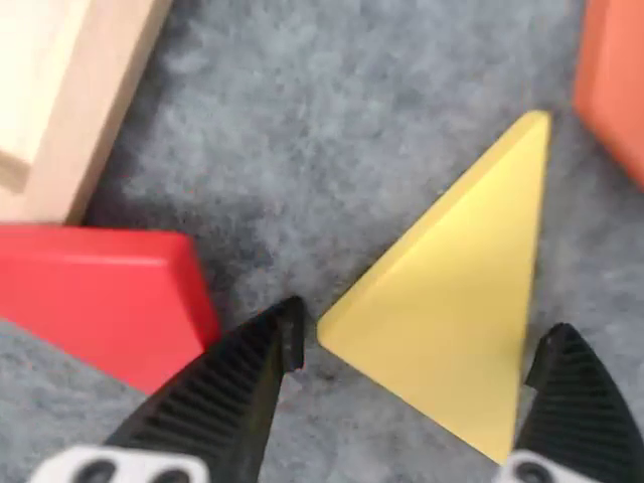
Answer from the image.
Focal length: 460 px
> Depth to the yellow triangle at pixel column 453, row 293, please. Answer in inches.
4.3 inches
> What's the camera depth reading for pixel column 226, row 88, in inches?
3.8 inches
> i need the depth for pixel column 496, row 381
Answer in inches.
4.8 inches
